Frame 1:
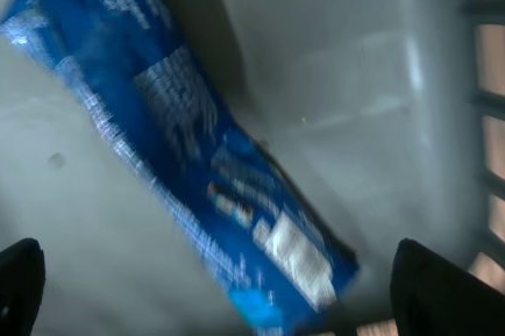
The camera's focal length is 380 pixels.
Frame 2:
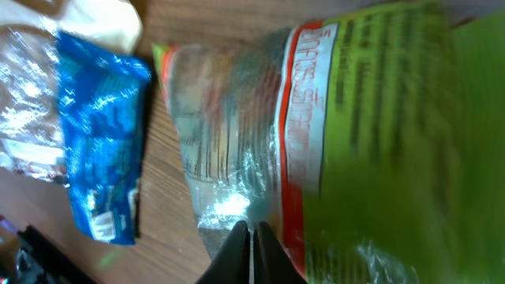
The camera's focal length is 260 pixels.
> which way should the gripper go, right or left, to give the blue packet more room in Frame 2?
right
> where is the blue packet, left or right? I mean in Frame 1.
left
